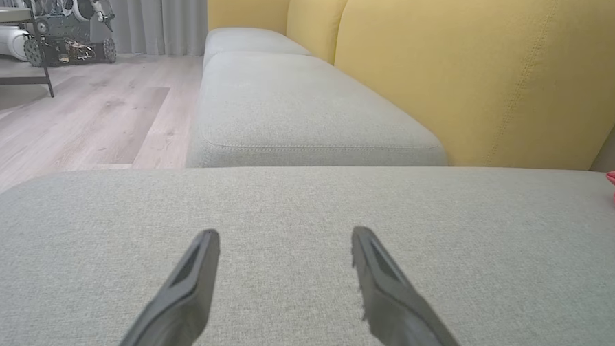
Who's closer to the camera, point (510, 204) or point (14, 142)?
point (510, 204)

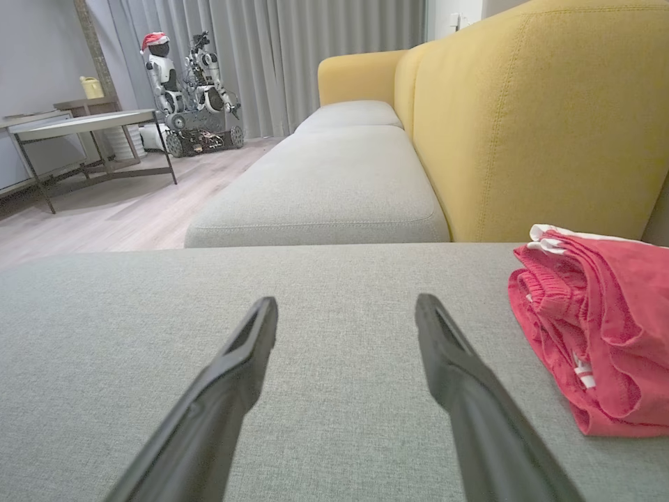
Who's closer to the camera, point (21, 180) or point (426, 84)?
point (426, 84)

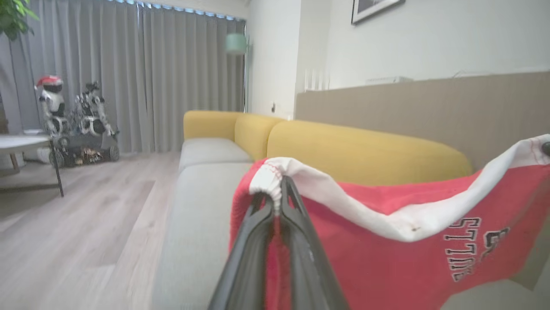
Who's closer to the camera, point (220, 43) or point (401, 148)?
point (401, 148)

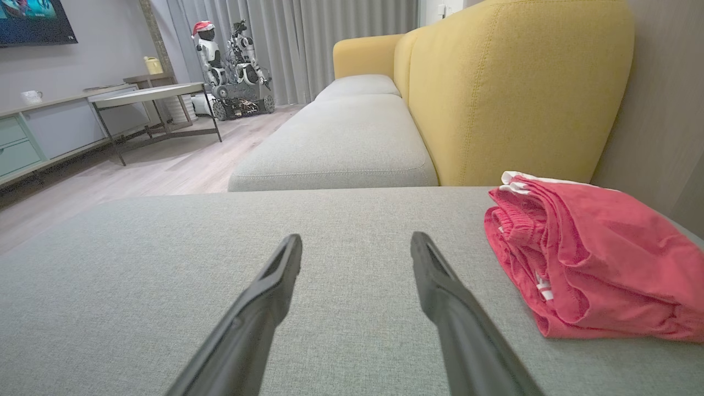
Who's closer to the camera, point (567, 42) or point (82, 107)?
point (567, 42)

